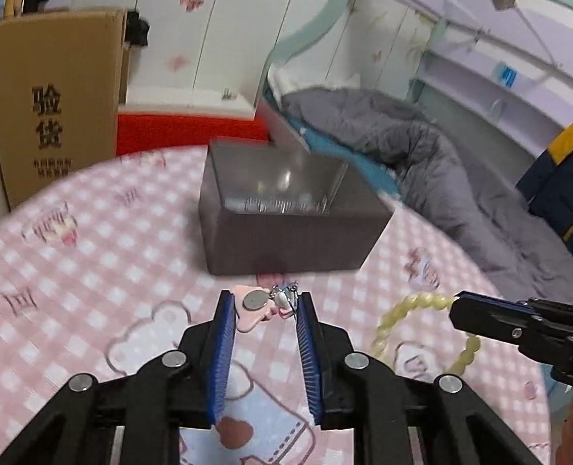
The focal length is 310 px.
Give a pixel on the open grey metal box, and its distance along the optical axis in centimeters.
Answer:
(290, 236), 22.3 centimeters

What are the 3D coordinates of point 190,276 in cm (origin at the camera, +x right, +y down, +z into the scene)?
(-7.2, 3.3, 22.5)

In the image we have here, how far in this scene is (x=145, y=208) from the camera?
0.262 m

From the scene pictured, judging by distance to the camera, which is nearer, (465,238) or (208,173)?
(208,173)

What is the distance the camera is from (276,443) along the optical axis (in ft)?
0.493

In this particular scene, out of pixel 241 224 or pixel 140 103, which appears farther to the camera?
pixel 140 103

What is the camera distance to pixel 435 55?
1.808 metres

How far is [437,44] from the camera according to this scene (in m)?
1.780

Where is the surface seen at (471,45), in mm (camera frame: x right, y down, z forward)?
(1271, -1236, 1548)

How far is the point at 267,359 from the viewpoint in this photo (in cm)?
19.3

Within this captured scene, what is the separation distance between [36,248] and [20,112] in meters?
0.876

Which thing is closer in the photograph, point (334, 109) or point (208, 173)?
point (208, 173)

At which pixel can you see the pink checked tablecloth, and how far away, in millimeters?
[72, 277], 185 millimeters

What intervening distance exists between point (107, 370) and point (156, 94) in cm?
149.7

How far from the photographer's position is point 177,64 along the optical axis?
4.587 ft

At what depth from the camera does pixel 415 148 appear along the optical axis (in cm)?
114.4

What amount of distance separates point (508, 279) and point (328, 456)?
71.6 cm

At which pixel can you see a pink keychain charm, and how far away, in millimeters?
(255, 312), 128 millimeters

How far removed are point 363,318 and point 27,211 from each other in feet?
1.013

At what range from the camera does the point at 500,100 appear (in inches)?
55.63
